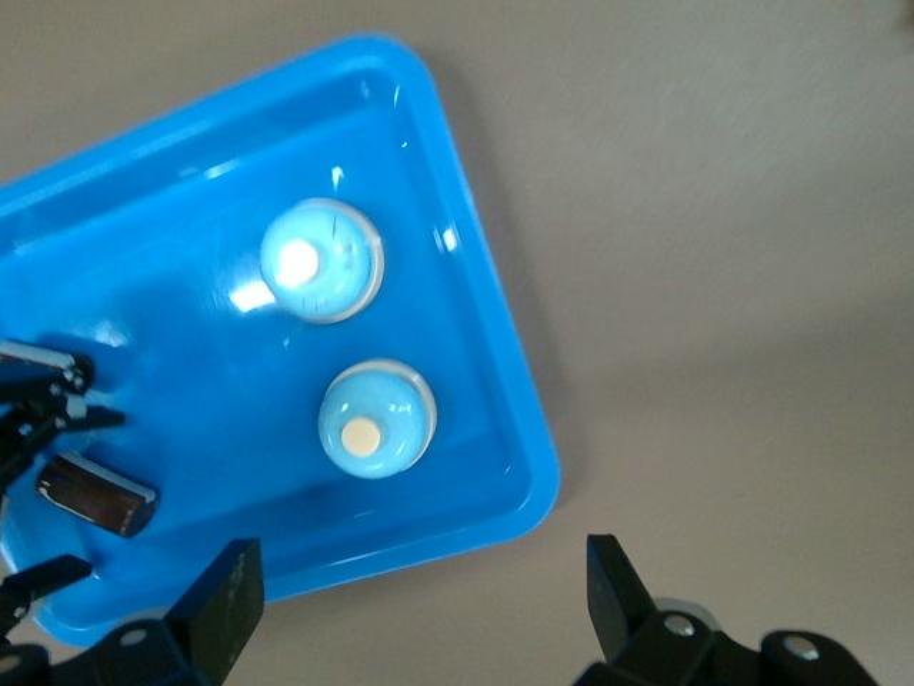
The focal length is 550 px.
Straight-line range from the fingertips to the tray @ x=132, y=239: 270 millimeters.
